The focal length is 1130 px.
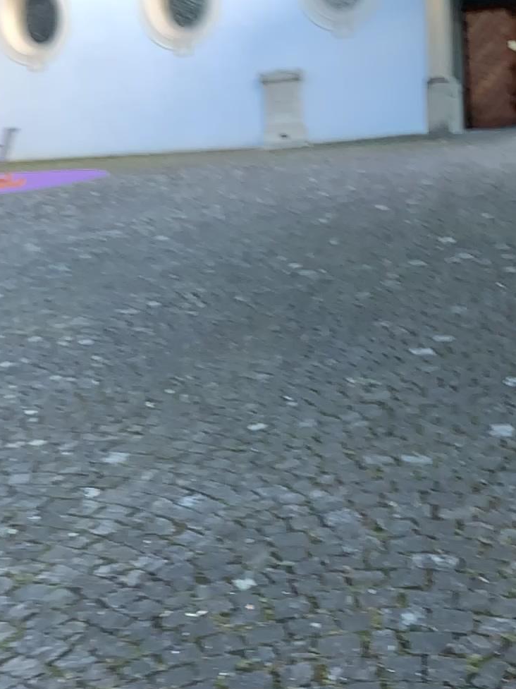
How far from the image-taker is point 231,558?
10.2 feet

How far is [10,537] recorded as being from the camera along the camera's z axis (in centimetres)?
338

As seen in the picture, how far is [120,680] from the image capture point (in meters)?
2.52

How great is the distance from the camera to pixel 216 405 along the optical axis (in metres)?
4.58

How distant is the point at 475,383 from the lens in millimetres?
4536

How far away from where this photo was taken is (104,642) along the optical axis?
2.68 meters

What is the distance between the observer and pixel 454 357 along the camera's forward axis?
4.96 meters

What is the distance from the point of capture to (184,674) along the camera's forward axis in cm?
252

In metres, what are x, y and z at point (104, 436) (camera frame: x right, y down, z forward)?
(-0.58, 0.35, 4.29)

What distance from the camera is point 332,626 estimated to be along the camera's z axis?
2.68m
